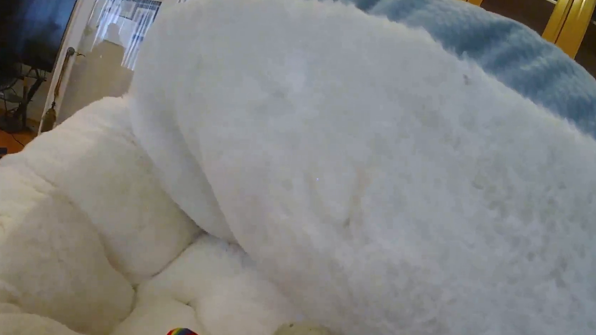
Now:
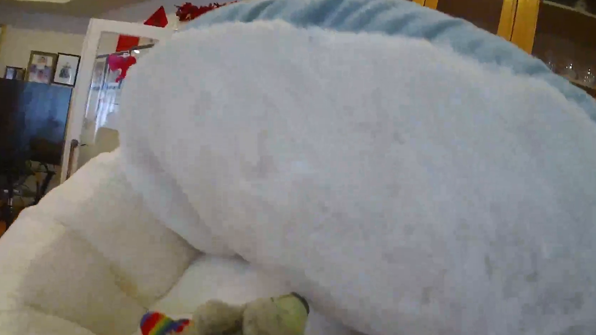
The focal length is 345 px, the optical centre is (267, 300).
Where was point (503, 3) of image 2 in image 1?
[554, 11]
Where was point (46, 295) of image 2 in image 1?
[26, 281]
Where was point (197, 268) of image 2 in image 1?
[200, 250]
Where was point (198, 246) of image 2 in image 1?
[205, 227]
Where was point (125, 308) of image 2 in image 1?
[115, 293]
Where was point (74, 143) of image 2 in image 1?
[70, 51]
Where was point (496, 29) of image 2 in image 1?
[542, 32]
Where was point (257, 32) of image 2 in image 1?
[384, 34]
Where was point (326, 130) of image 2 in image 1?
[457, 217]
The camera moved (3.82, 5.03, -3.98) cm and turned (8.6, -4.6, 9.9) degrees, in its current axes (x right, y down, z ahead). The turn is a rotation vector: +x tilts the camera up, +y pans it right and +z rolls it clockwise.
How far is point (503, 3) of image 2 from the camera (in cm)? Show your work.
In image 1: (554, 11)
Lens distortion: too large to triangulate
Depth ~ 114.4 cm
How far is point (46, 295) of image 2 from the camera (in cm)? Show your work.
In image 1: (26, 281)
Lens distortion: too large to triangulate
Depth ~ 26.3 cm
